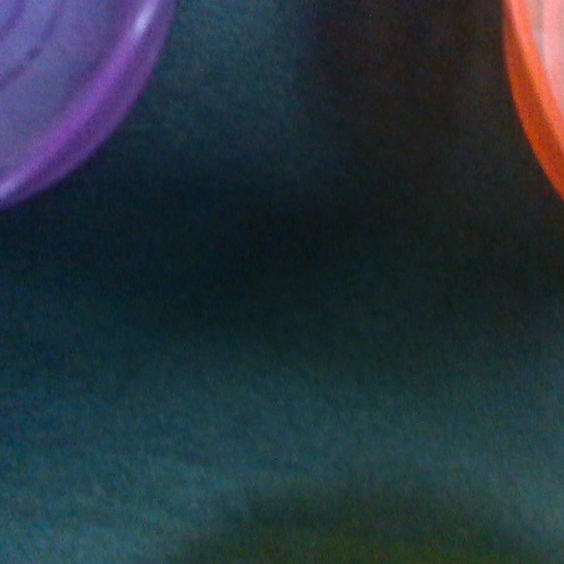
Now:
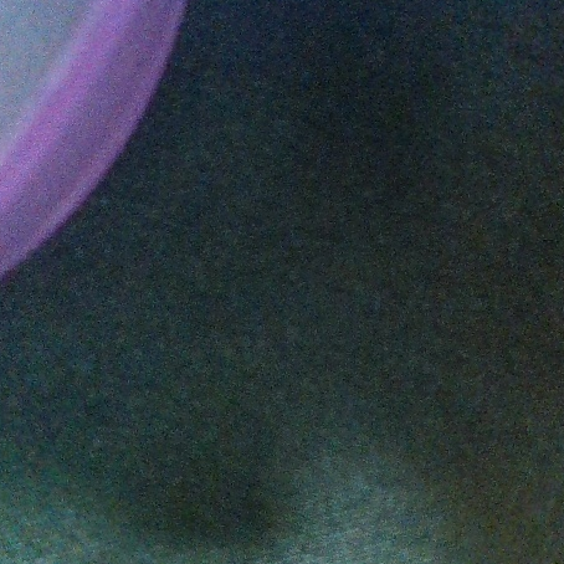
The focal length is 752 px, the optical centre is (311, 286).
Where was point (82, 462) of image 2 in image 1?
[190, 231]
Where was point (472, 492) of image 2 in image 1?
[415, 190]
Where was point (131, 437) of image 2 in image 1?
[214, 210]
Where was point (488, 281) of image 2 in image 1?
[395, 67]
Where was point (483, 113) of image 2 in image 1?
out of view
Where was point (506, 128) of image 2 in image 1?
out of view
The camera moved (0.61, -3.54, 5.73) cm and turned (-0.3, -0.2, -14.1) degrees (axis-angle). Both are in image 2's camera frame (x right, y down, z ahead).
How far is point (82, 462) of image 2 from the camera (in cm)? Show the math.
In image 1: (190, 231)
Lens distortion: small
Without the rotation = (190, 231) rotated by (0.3, 0.2, 14.1) degrees = (210, 200)
Parallax in y = 200 - 462 = -262 px
Pixels from centre = 200 - 286 = -86 px
Depth = (focal length * move down - pixels from centre * move ahead) / parallax = (752 * (-3.54) - (-86) * 5.73) / (-262) = (-2662.08 - (-492.78)) / (-262) = -2169.3 / (-262) = 8.3 cm
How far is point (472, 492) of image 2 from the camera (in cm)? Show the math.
In image 1: (415, 190)
Lens distortion: small
Without the rotation = (415, 190) rotated by (0.3, 0.2, 14.1) degrees = (438, 215)
Parallax in y = 215 - 492 = -277 px
Pixels from centre = 215 - 286 = -71 px
Depth = (focal length * move down - pixels from centre * move ahead) / parallax = (752 * (-3.54) - (-71) * 5.73) / (-277) = (-2662.08 - (-406.83)) / (-277) = -2255.25 / (-277) = 8.1 cm
